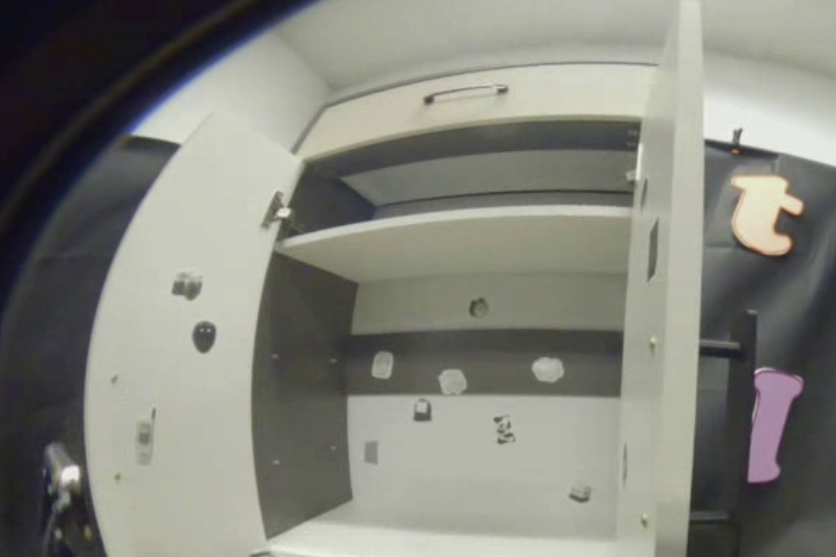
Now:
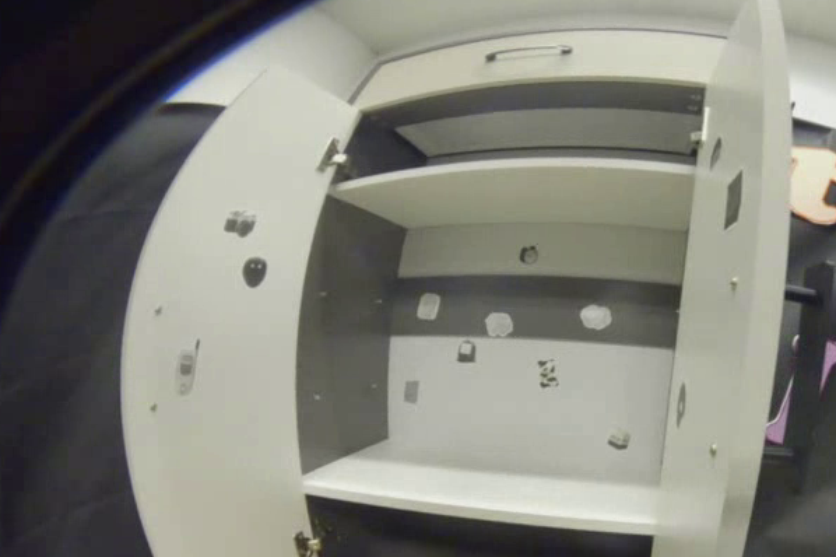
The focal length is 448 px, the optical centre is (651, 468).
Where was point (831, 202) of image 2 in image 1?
[781, 231]
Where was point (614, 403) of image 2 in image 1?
[571, 456]
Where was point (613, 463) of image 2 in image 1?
[574, 518]
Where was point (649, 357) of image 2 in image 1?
[602, 407]
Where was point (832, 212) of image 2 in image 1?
[783, 241]
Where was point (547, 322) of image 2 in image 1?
[500, 377]
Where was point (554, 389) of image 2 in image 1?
[511, 445]
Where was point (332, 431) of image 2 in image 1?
[293, 495]
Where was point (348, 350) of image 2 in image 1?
[305, 412]
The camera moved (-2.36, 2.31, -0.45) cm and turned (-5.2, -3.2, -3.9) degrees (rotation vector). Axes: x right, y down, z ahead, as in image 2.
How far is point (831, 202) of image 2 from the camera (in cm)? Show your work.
Match in image 1: (781, 231)
Lens distortion: too large to triangulate
Estimated depth ≈ 85.1 cm
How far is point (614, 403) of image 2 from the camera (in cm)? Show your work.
Match in image 1: (571, 456)
Lens distortion: too large to triangulate
Estimated depth ≈ 73.8 cm
